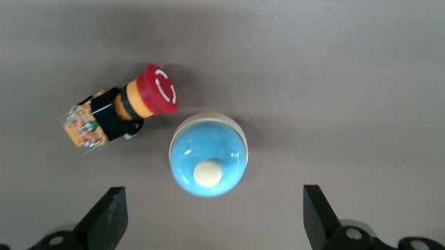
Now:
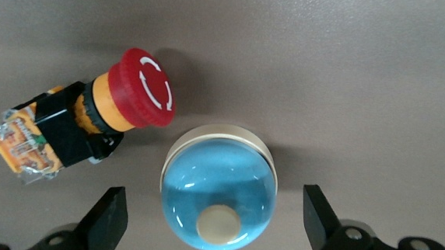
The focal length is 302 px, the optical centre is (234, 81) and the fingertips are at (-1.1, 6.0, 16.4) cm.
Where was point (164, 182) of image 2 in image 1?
[172, 150]
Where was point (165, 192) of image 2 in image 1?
[172, 156]
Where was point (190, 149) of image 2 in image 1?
[189, 129]
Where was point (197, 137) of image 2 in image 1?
[194, 121]
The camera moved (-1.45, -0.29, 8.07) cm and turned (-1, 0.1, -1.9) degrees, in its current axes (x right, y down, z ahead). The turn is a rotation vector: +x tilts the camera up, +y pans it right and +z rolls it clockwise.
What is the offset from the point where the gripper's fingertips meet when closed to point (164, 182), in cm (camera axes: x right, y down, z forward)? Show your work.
Same point in image 1: (172, 150)
Lens distortion: small
With the camera's turn undone = (172, 150) rotated by (1, -0.1, 1.9) degrees = (170, 142)
Shift in y = 142 − 182 = -40 px
Pixels from centre = 142 − 81 = 61 px
Depth = (focal length × move down − pixels from centre × move ahead) / shift = (302 × (-0.29) − 61 × 8.07) / (-40) = (-87.58 − 492.27) / (-40) = -579.85 / (-40) = 14.5 cm
Right of the camera = (x − centre x) × depth / focal length = (164 − 234) × 14.5 / 302 = -3.4 cm
Down from the camera = (y − centre y) × depth / focal length = (182 − 81) × 14.5 / 302 = 4.8 cm
From the fingertips = (right, down, depth) − fingertips = (-3.4, 4.8, 14.5) − (-1.1, 6.0, 16.4) = (-2.3, -1.2, -1.9) cm
Between the fingers? maybe
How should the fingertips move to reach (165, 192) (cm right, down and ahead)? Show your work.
Same point in image 1: (172, 156)
Lens distortion: small
With the camera's turn undone = (172, 156) rotated by (1, -0.1, 1.9) degrees = (169, 148)
Shift in y = 148 − 192 = -44 px
Pixels from centre = 148 − 81 = 67 px
Depth = (focal length × move down − pixels from centre × move ahead) / shift = (302 × (-0.29) − 67 × 8.07) / (-44) = (-87.58 − 540.69) / (-44) = -628.27 / (-44) = 14.3 cm
Right of the camera = (x − centre x) × depth / focal length = (165 − 234) × 14.3 / 302 = -3.3 cm
Down from the camera = (y − centre y) × depth / focal length = (192 − 81) × 14.3 / 302 = 5.3 cm
From the fingertips = (right, down, depth) − fingertips = (-3.3, 5.3, 14.3) − (-1.1, 6.0, 16.4) = (-2.2, -0.7, -2.1) cm
Between the fingers? maybe
